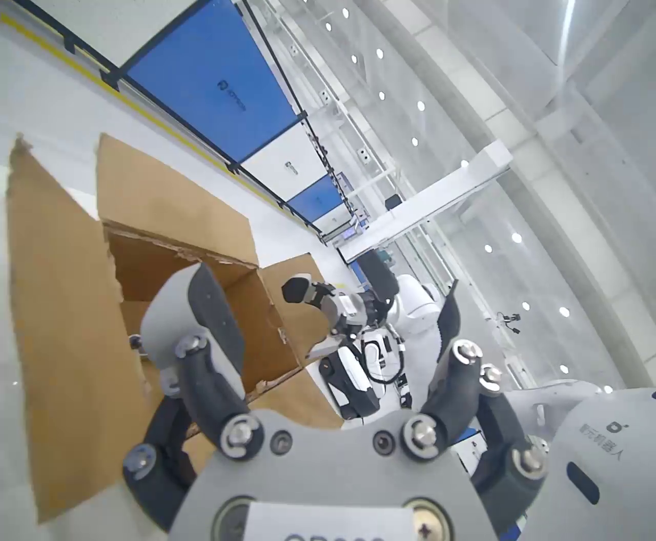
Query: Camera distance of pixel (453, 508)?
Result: roughly 1.9in
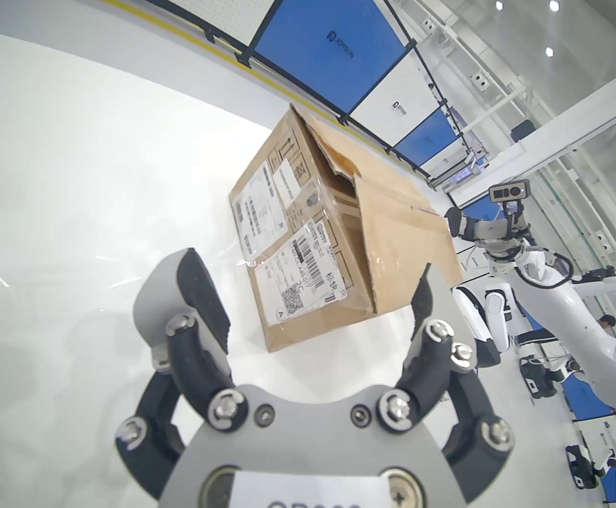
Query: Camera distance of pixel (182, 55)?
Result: roughly 57.6in
